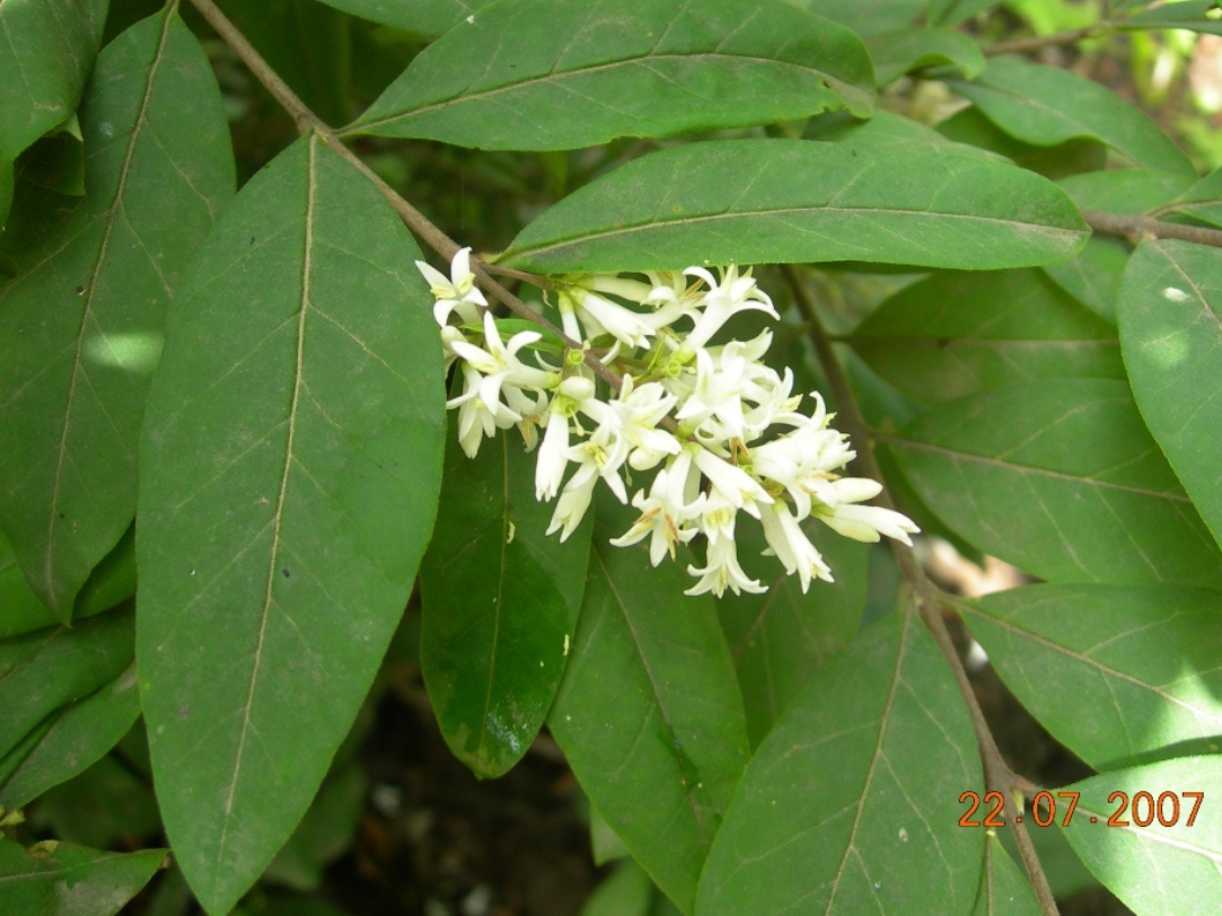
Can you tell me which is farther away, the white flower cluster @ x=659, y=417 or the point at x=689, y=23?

the point at x=689, y=23

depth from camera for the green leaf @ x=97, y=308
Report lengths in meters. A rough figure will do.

about 0.14 meters

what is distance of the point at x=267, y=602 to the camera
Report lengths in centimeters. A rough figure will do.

about 13 centimeters

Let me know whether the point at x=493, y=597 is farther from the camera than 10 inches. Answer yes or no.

no

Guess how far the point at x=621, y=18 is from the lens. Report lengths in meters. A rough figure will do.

about 0.15 meters

